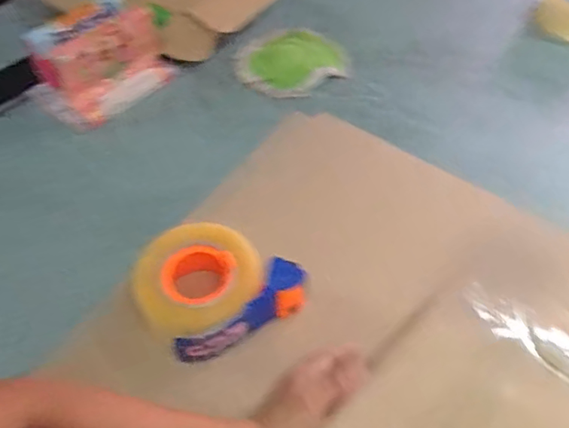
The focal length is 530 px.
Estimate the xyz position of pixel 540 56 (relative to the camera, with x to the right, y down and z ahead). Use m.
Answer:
(0.445, -0.274, 0.928)

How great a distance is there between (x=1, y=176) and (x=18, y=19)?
0.352 meters

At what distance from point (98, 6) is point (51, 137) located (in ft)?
0.692

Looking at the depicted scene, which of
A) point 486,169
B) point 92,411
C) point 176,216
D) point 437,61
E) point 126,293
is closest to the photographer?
point 92,411

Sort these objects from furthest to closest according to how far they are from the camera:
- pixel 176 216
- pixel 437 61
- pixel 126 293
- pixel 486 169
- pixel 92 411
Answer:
pixel 437 61, pixel 486 169, pixel 176 216, pixel 126 293, pixel 92 411

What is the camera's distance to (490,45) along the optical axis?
943 millimetres

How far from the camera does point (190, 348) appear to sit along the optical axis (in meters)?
0.538

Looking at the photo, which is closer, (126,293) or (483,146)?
(126,293)

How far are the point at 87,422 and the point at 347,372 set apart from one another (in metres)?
0.234

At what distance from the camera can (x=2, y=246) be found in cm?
66.7

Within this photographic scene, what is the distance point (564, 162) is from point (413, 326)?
1.312 ft

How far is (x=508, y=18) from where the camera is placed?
98.1 cm

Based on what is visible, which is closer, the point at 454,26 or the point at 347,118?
the point at 347,118

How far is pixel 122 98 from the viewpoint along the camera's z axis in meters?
0.819

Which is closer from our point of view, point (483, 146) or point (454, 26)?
point (483, 146)

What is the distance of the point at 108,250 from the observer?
25.57 inches

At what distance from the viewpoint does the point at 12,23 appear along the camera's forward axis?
0.909 meters

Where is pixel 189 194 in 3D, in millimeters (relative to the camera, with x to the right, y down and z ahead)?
(-128, -27, 715)

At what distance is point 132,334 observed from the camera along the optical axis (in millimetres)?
580

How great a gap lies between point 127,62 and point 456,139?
20.31 inches

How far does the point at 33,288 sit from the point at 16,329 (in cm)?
5.5

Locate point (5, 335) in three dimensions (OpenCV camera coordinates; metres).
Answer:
(-0.305, 0.133, 0.583)

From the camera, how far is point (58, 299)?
61.2cm
